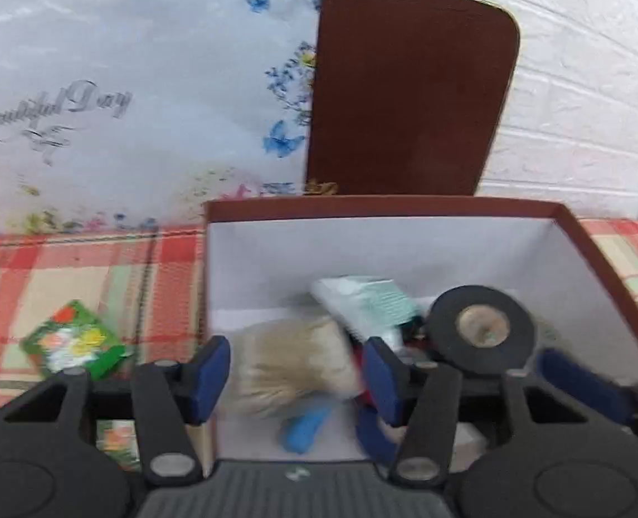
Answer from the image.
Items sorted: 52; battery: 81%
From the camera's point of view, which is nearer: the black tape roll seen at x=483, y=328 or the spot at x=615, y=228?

the black tape roll seen at x=483, y=328

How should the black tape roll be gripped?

Firmly, by its outer edges.

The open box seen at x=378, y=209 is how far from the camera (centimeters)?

about 27 centimeters

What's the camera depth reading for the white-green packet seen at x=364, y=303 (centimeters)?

about 26 centimeters

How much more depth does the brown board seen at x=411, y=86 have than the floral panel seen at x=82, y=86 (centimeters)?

about 8 centimeters

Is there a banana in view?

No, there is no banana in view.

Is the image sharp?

No, the image looks soft and somewhat blurry.

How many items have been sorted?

52 items have been sorted.

